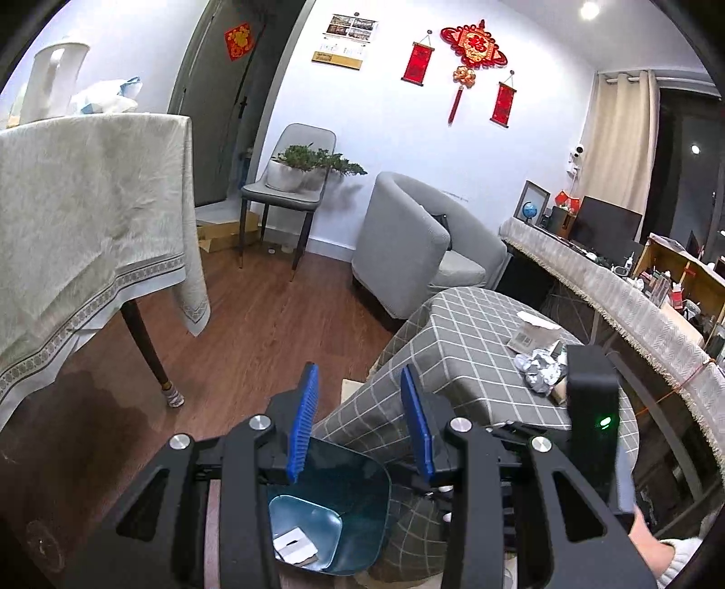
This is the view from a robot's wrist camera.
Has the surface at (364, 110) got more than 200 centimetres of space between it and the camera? No
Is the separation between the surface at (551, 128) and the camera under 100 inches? Yes
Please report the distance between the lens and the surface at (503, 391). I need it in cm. 28.9 centimetres
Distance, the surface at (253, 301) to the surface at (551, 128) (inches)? 88.3 inches
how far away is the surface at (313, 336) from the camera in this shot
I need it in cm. 111.0 centimetres
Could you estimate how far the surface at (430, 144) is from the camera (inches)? 59.8 inches
